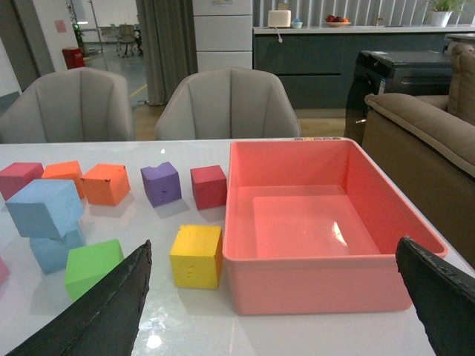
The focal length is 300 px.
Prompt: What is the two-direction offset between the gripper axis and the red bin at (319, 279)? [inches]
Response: 3.3 inches to the right, then 7.6 inches down

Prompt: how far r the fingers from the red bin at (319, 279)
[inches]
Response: 10.3 inches

